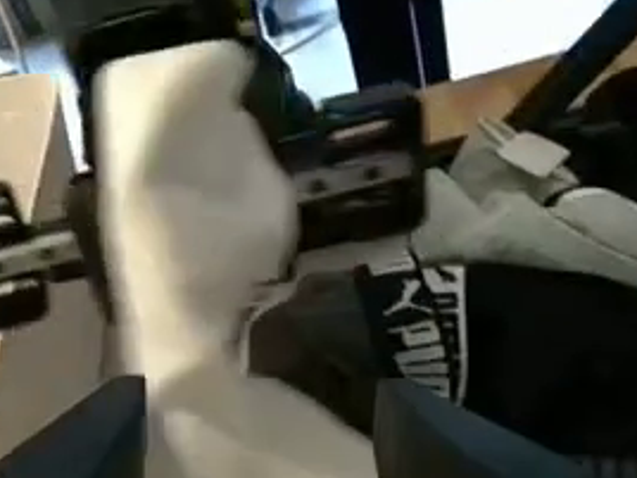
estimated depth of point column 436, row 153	671 mm
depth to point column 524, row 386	398 mm
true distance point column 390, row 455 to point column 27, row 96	486 mm
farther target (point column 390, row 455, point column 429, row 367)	point column 429, row 367
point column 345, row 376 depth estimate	413 mm
